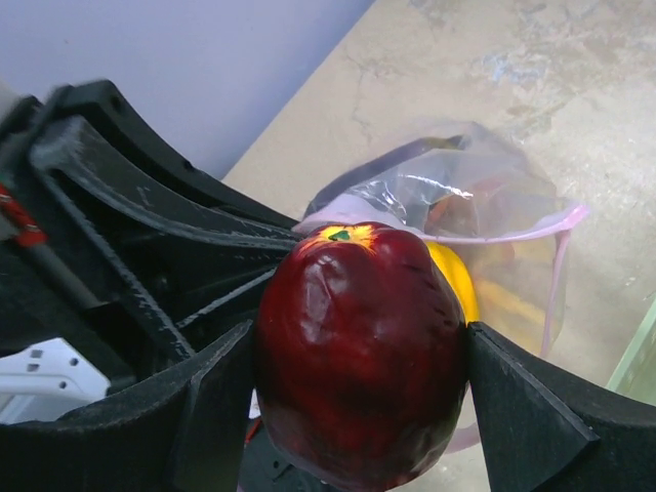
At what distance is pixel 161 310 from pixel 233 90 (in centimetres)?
47.2

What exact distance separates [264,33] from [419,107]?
0.220m

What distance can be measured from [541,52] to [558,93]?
0.053 metres

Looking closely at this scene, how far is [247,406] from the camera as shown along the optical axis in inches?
4.74

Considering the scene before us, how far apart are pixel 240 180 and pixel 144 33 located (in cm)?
19.5

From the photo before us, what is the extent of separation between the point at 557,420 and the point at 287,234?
127 millimetres

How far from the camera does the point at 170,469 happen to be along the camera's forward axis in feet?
0.248

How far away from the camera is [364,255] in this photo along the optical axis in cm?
12.7

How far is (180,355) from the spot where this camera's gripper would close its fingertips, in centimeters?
7.5

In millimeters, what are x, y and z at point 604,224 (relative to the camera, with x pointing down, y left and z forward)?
(-17, -223, 339)

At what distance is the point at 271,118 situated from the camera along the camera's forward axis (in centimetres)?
62.6

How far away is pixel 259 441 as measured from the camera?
44.5cm

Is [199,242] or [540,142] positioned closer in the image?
[199,242]

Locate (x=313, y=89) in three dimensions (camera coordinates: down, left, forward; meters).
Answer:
(-0.202, 0.018, 0.581)

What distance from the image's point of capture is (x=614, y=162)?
1.145 ft

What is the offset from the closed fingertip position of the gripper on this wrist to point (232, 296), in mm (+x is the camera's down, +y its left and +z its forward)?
(-8, 49, 31)

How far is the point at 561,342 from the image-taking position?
0.330m

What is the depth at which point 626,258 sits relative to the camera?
0.322 m

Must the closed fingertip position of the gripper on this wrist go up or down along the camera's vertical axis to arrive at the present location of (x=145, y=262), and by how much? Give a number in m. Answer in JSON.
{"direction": "up", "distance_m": 0.022}

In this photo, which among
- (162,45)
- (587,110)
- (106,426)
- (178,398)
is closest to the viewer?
(106,426)

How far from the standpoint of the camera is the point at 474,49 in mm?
462

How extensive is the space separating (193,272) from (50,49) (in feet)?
1.364

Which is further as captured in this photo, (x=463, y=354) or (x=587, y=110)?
(x=587, y=110)

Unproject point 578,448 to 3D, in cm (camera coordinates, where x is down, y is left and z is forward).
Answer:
(2.9, -3.6, 6.1)

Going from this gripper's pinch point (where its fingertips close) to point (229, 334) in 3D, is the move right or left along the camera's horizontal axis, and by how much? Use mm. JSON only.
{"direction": "left", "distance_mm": 39}

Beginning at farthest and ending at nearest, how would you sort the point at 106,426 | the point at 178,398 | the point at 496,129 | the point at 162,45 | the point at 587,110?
the point at 162,45, the point at 496,129, the point at 587,110, the point at 178,398, the point at 106,426
